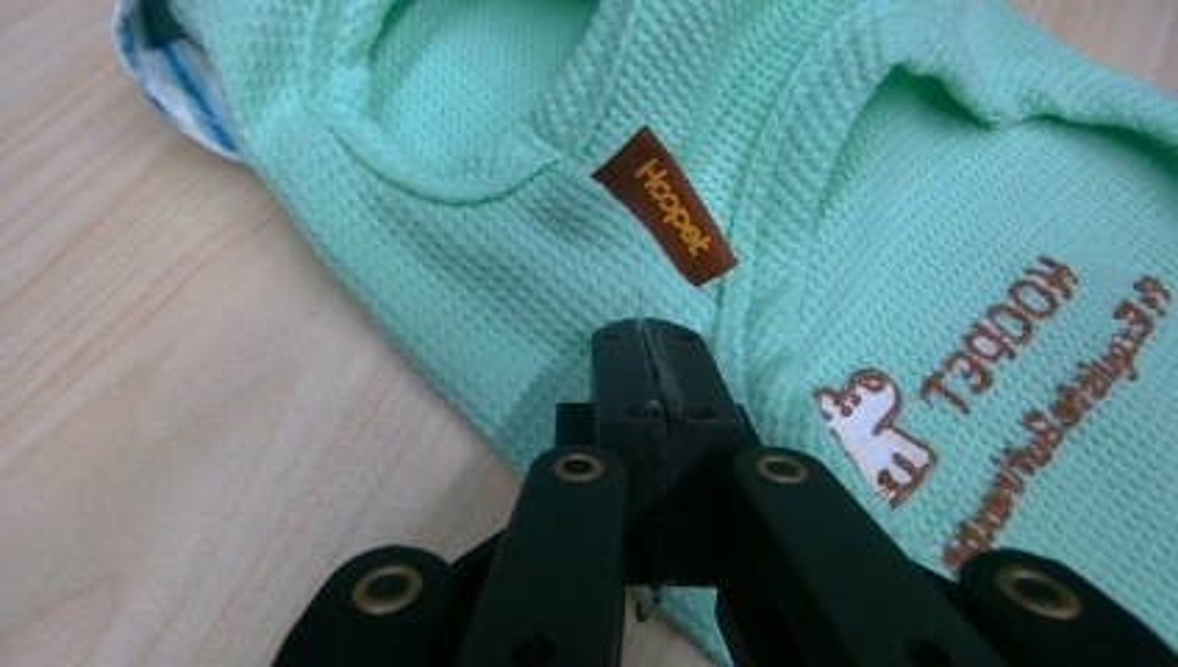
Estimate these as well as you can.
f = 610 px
the brown label longest dimension: 2.6 cm
distance camera to the brown label: 10.0 cm
